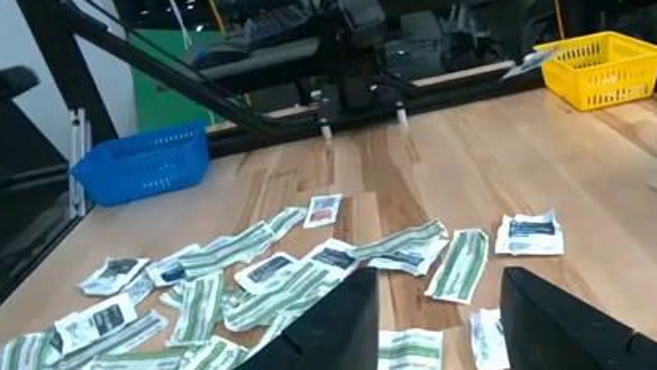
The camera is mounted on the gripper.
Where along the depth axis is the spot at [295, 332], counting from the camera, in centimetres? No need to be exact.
roughly 8 centimetres
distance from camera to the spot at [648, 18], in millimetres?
roughly 3064 millimetres
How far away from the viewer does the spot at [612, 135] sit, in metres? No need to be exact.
roughly 0.51 metres
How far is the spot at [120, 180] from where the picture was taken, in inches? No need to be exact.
roughly 26 inches
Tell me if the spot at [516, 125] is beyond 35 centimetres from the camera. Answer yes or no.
yes
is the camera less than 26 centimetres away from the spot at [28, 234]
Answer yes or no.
no
